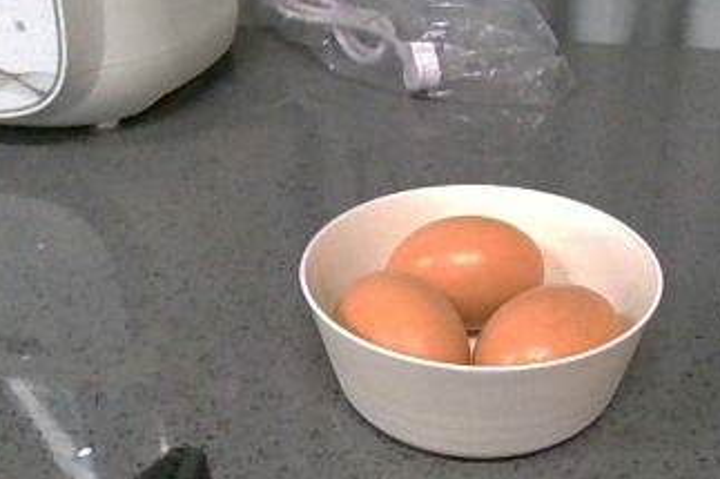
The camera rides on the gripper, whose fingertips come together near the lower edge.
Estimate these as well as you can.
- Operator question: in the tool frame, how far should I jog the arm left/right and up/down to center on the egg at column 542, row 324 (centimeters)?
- It's 2.0 centimeters right and 7.5 centimeters down in the gripper's frame.
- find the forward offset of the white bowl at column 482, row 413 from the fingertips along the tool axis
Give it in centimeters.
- 12.6 centimeters.
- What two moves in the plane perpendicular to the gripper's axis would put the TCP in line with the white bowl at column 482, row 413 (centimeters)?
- Go 0.2 centimeters right and 9.2 centimeters down.
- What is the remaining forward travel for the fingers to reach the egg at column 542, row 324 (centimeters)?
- Around 14.7 centimeters to go.
